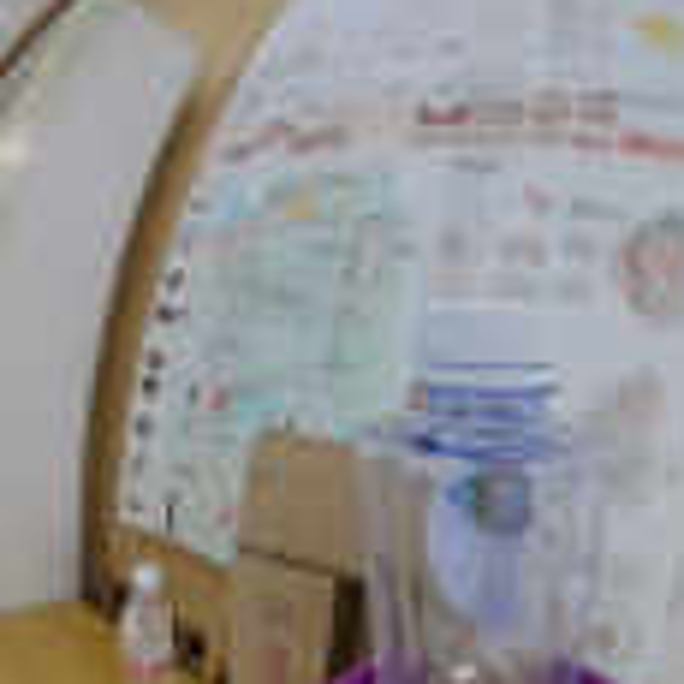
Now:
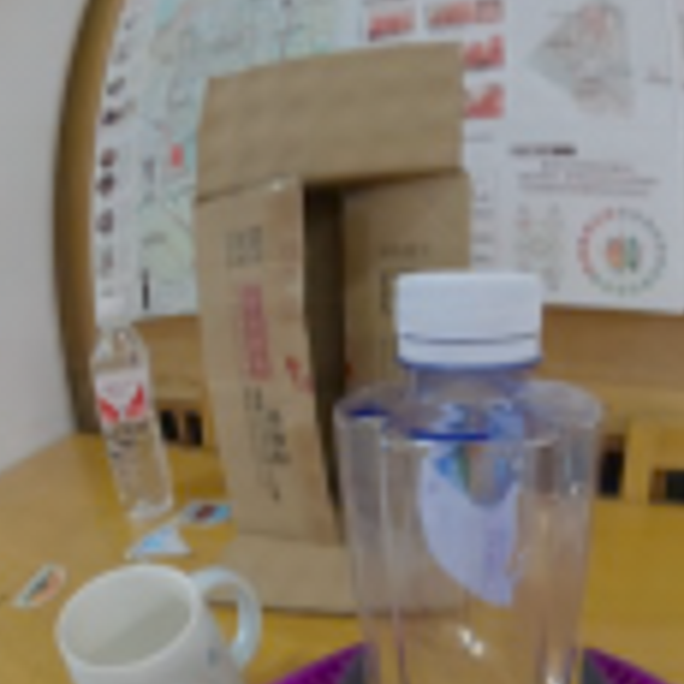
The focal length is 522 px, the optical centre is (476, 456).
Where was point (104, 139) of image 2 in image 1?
[154, 336]
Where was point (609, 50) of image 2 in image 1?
[637, 436]
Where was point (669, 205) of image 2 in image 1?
[652, 599]
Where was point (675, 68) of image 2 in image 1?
out of view
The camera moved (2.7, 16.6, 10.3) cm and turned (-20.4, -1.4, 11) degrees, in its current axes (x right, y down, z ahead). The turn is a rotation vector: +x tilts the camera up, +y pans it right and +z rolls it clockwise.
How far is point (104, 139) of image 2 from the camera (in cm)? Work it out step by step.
Match in image 1: (154, 336)
Lens distortion: too large to triangulate
Depth by eye ≈ 54.0 cm
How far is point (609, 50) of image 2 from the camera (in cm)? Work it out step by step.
Match in image 1: (637, 436)
Lens distortion: too large to triangulate
Depth by eye ≈ 38.8 cm
